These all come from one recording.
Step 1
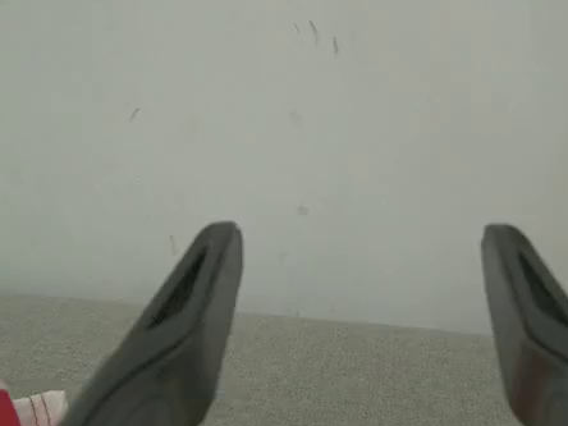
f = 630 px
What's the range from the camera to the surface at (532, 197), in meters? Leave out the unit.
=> 0.546
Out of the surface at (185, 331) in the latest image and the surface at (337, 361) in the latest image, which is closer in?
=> surface at (185, 331) in the latest image
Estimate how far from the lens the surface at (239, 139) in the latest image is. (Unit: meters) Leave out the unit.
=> 0.577
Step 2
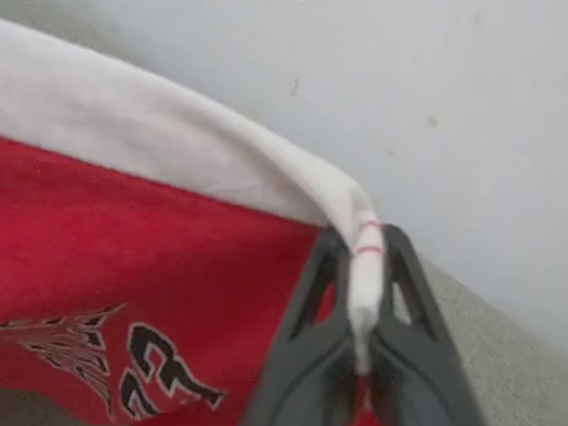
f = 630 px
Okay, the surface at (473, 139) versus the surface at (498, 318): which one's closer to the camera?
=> surface at (498, 318)
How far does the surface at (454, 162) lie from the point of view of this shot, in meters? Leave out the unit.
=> 0.525
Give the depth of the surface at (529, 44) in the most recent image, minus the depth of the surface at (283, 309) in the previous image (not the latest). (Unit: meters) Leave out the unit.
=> -0.192
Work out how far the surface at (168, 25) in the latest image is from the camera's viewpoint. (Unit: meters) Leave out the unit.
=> 0.626
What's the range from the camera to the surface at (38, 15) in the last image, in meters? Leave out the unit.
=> 0.480
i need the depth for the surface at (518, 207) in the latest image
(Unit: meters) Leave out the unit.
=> 0.512
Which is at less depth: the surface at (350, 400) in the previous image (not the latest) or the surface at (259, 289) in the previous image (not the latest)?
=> surface at (350, 400) in the previous image (not the latest)
